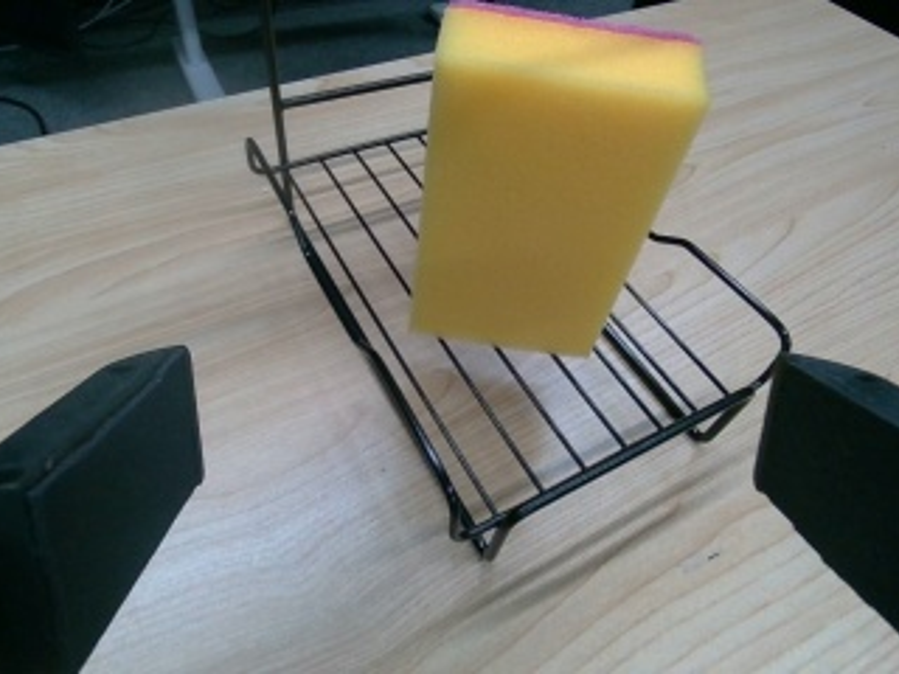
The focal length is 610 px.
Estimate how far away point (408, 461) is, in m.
0.239
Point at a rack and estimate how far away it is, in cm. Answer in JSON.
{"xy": [526, 422], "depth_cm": 25.5}
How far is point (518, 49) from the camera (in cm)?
14.9
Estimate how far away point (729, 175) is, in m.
0.368
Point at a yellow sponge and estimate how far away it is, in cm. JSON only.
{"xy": [571, 99], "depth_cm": 15.1}
